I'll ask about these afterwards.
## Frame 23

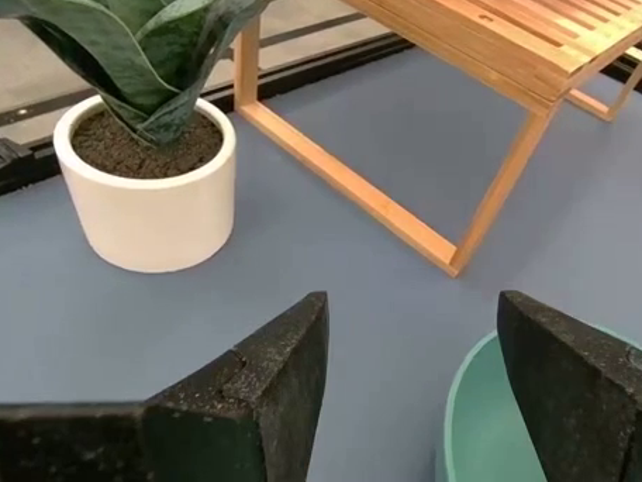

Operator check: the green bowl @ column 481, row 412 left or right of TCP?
Going by the photo, right.
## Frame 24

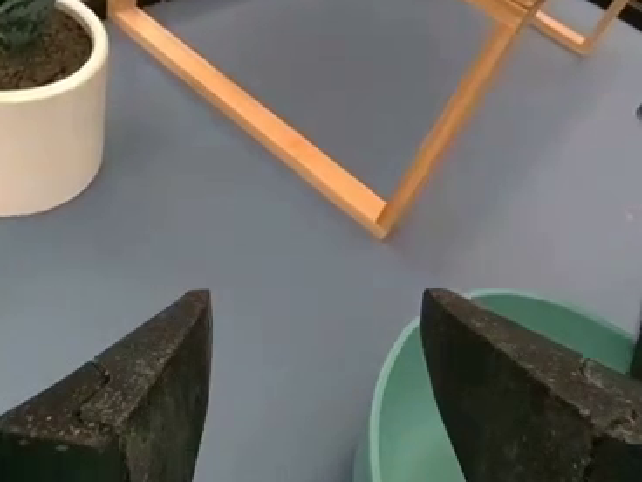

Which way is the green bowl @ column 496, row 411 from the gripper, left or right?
Hmm, right.
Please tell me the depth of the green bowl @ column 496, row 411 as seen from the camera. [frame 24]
Estimated at 7.8 cm.
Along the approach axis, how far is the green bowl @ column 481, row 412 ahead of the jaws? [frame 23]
About 9.8 cm, forward only.
